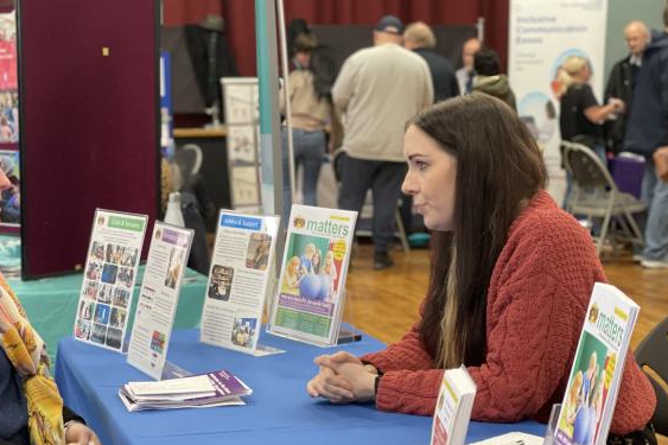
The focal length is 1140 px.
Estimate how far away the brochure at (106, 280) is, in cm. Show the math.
Edge pixels: (122, 212), (97, 345)
Real size ~ 30.4 cm
Apparent size = sqrt((122 - 97)**2 + (345 - 212)**2) = 135 px
Distance from the camera = focal length * real size / apparent size = 1140 * 30.4 / 135 = 256.7 cm
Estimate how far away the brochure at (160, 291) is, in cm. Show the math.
Edge pixels: (173, 225), (141, 372)
Real size ~ 30.0 cm
Apparent size = sqrt((173 - 141)**2 + (372 - 225)**2) = 150 px
Distance from the camera = focal length * real size / apparent size = 1140 * 30.0 / 150 = 228.0 cm
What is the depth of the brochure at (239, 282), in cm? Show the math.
Edge pixels: (250, 213), (226, 348)
Real size ~ 29.7 cm
Apparent size = sqrt((250 - 226)**2 + (348 - 213)**2) = 137 px
Distance from the camera = focal length * real size / apparent size = 1140 * 29.7 / 137 = 247.1 cm
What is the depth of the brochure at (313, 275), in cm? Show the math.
Edge pixels: (324, 208), (301, 342)
Real size ~ 29.3 cm
Apparent size = sqrt((324 - 301)**2 + (342 - 208)**2) = 136 px
Distance from the camera = focal length * real size / apparent size = 1140 * 29.3 / 136 = 245.6 cm
